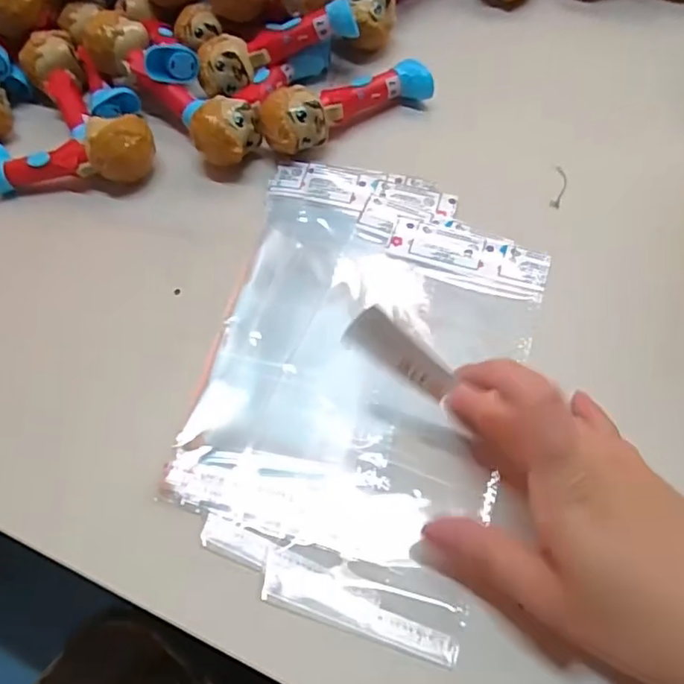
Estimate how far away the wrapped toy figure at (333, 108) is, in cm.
42.2
